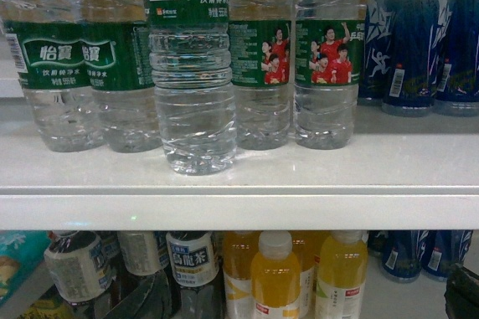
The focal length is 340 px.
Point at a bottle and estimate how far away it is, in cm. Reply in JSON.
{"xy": [274, 266], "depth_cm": 40.2}
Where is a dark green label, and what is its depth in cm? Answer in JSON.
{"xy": [330, 45], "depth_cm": 29.0}
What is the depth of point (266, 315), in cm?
42.5
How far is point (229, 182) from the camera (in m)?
0.274
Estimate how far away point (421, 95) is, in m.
0.442
